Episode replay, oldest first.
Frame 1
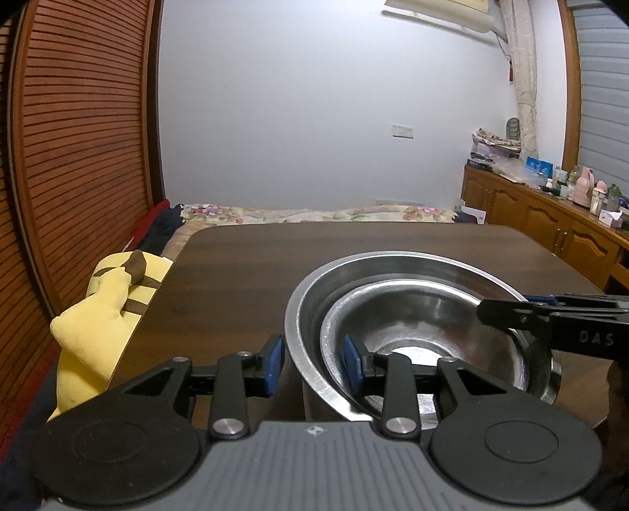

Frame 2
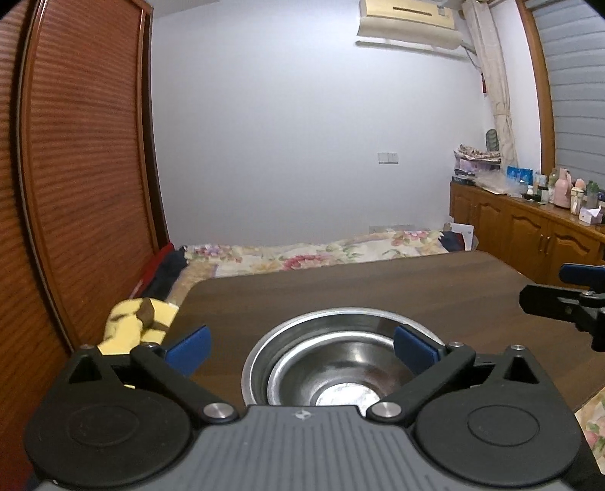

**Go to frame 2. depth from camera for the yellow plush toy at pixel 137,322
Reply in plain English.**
Relative to the camera, the yellow plush toy at pixel 137,322 sits at a depth of 0.50 meters.

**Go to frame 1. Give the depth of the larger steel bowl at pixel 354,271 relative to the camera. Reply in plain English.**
From where the picture was taken, the larger steel bowl at pixel 354,271 is about 0.21 meters away.

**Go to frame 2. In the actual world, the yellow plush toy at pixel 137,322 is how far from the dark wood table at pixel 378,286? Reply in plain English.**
A string stretched from the yellow plush toy at pixel 137,322 to the dark wood table at pixel 378,286 would measure 0.49 meters.

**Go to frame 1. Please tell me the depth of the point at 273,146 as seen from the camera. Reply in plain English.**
The point at 273,146 lies at roughly 1.97 meters from the camera.

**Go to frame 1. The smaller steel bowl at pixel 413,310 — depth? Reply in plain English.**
The smaller steel bowl at pixel 413,310 lies at roughly 0.22 meters from the camera.

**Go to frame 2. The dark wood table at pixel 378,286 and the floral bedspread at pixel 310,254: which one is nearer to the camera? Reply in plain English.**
Looking at the dark wood table at pixel 378,286 and the floral bedspread at pixel 310,254, what sits nearer the lens is the dark wood table.

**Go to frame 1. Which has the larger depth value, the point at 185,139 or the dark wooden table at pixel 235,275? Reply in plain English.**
From the camera's viewpoint, the farther of the point at 185,139 and the dark wooden table at pixel 235,275 is the point at 185,139.

